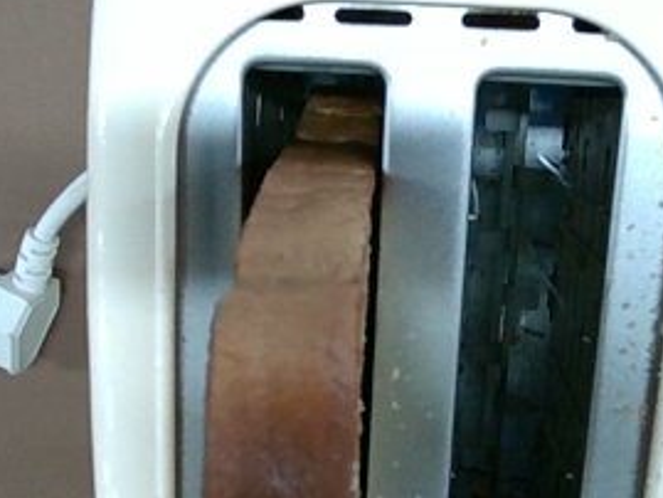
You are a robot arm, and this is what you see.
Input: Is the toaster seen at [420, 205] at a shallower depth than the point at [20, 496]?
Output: yes
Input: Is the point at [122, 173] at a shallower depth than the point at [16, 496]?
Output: yes
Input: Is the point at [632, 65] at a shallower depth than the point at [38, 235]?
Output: yes
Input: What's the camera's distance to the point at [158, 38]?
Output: about 17.0 cm
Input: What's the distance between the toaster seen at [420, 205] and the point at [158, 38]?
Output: about 5.5 cm
